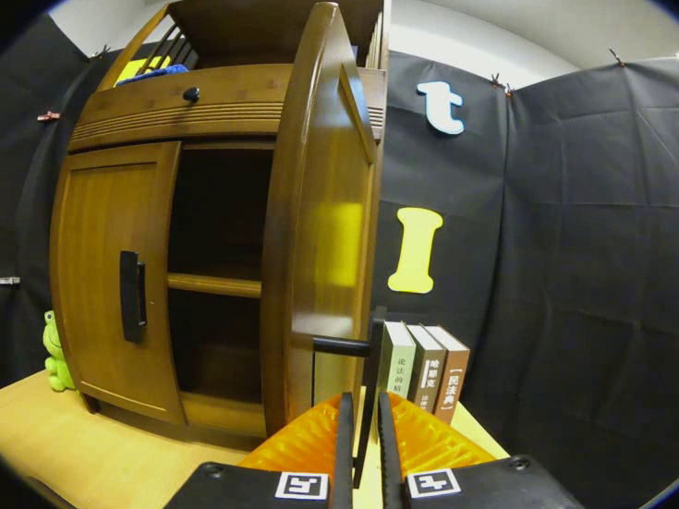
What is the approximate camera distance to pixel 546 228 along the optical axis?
0.804 metres

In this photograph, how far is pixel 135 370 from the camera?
37.6cm

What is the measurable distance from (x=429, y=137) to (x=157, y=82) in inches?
34.86

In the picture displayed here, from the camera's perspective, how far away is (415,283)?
100.9 cm

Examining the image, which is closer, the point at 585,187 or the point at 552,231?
the point at 585,187

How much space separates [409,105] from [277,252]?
1.043 m

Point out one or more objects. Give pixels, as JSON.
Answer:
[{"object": "wooden tabletop", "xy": [78, 466]}]

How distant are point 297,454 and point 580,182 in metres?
1.018

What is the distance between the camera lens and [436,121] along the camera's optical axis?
946mm

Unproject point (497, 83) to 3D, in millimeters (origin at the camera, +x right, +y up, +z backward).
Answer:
(716, 912, -1020)

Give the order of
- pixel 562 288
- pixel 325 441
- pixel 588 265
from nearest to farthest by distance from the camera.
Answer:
pixel 325 441 < pixel 588 265 < pixel 562 288

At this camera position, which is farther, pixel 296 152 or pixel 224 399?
pixel 224 399

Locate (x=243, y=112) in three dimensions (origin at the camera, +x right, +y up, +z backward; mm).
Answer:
(-138, 228, -361)

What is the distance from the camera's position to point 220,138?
0.366 metres

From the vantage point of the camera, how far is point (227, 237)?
66.9 centimetres

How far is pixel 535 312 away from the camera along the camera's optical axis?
808 mm

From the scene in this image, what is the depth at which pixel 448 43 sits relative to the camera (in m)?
1.061

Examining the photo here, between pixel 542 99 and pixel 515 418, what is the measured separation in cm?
138.2
